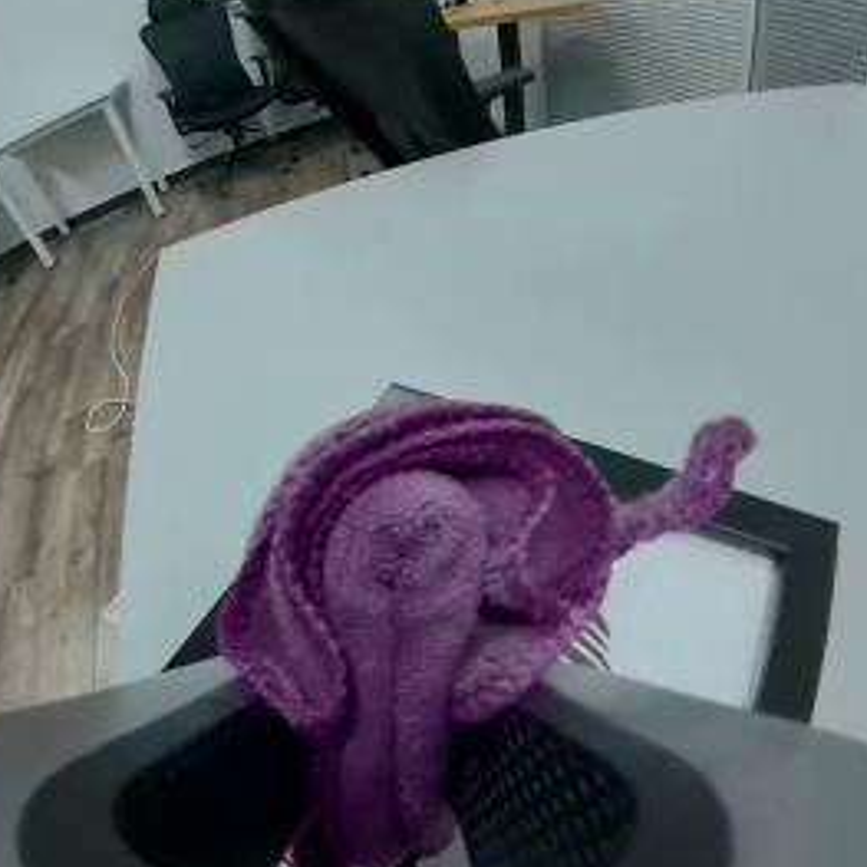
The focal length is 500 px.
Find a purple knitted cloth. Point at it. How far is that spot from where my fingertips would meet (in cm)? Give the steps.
Where the fingertips would meet: at (350, 646), depth ≈ 10.7 cm
Purple knitted cloth: at (433, 555), depth ≈ 8.2 cm
Ahead = object depth − fingertip depth = 8.2 − 10.7 = -2.5 cm
Right of the fingertips ≈ 1.6 cm
Down from the fingertips ≈ -2.9 cm
Total distance = √(ahead² + right² + down²) = √((-2.5)² + 1.6² + (-2.9)²) = 4.1 cm
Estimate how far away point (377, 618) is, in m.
0.081
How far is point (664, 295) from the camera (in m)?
0.211
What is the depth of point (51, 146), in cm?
254.9
